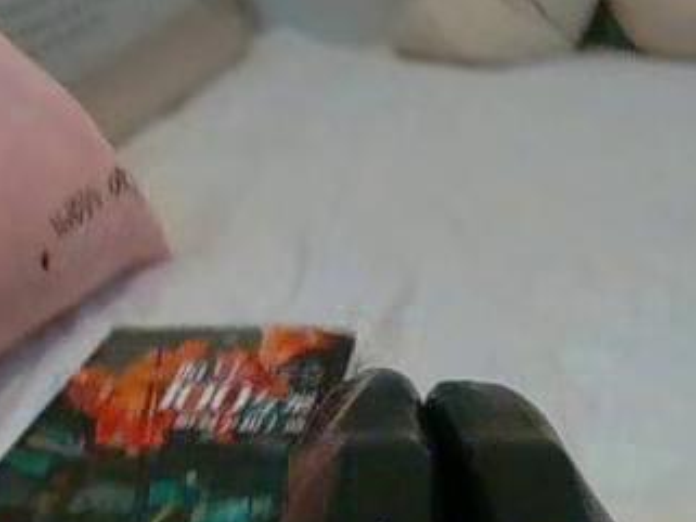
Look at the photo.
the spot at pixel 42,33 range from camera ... 33.8 in
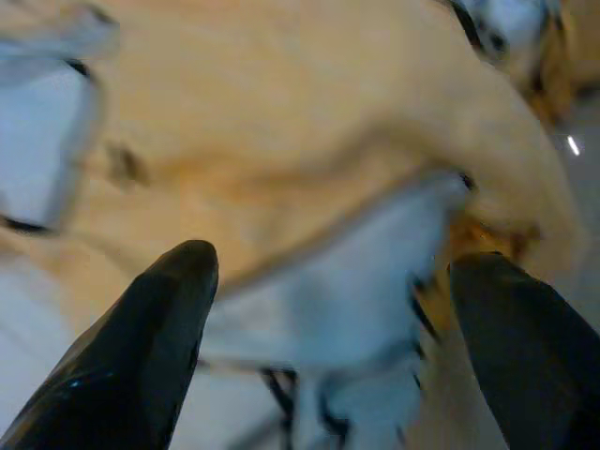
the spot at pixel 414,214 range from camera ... 8.4 in
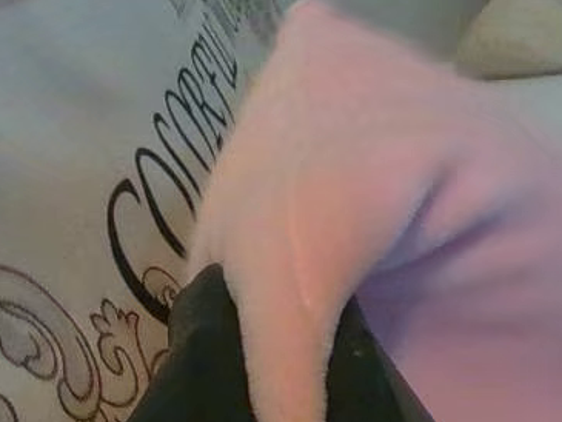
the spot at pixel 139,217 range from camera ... 8.6 in
